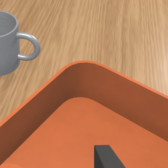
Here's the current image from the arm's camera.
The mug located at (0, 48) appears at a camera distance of 0.41 meters.
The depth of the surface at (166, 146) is 0.39 meters.
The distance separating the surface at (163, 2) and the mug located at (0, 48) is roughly 0.42 meters.
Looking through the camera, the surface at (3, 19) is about 0.46 meters away.
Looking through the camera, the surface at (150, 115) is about 0.39 meters away.
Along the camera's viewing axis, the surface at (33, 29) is 0.55 meters out.
